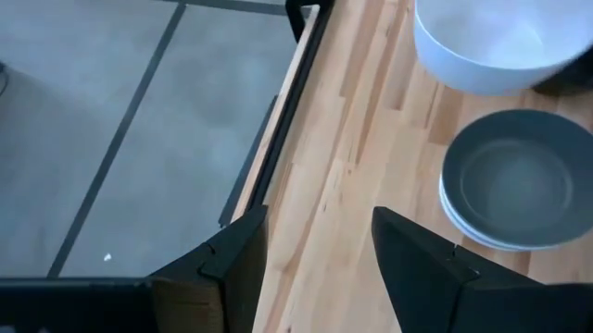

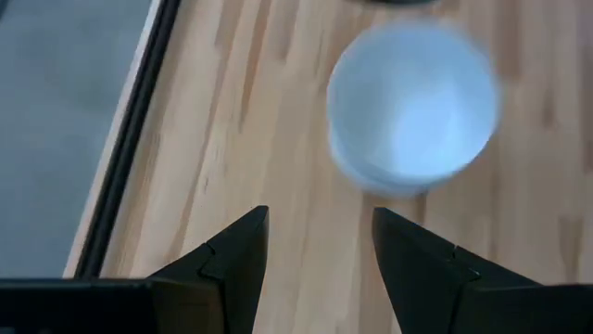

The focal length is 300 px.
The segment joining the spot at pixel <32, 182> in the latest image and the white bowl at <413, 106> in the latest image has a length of 163 centimeters.
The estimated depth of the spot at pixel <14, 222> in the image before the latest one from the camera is 183 centimeters.
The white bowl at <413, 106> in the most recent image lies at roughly 33 centimeters from the camera.
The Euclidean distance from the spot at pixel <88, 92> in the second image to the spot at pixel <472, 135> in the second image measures 165 centimeters.
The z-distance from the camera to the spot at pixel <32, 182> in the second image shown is 131 centimeters.
